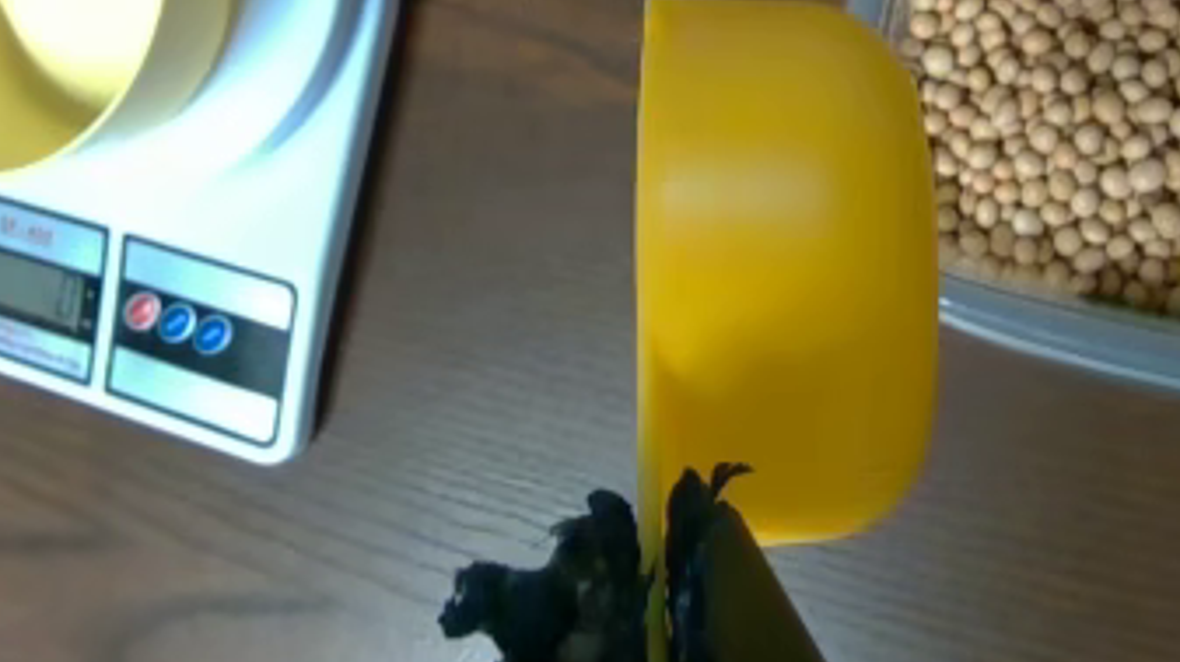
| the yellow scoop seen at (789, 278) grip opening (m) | 0.030 |
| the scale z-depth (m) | 0.372 |
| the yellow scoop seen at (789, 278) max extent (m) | 0.055 |
